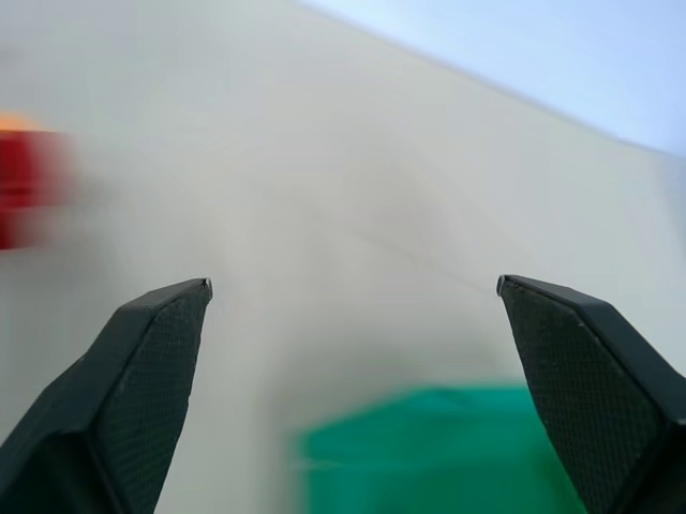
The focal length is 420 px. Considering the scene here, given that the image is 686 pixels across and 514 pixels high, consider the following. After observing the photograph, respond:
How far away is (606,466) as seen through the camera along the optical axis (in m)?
0.065

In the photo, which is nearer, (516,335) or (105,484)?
(105,484)

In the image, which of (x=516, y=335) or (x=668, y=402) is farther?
(x=516, y=335)

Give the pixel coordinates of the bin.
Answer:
(429, 451)

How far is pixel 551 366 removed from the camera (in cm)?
7.9

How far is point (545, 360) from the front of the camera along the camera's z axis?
8.2cm

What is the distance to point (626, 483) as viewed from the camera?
6.2 centimetres

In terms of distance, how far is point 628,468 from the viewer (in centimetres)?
6.1

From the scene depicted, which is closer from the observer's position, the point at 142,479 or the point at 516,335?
the point at 142,479

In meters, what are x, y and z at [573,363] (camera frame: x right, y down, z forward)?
(0.041, 0.019, 0.073)

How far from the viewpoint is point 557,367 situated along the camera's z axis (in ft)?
0.254

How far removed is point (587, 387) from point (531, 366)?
0.060ft

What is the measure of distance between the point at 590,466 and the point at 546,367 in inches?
0.71

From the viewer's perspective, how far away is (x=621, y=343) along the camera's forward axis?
65 millimetres

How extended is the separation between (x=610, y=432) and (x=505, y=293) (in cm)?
4.0

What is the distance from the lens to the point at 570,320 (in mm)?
72

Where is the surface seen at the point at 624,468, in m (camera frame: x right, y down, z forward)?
(0.042, 0.031, 0.062)
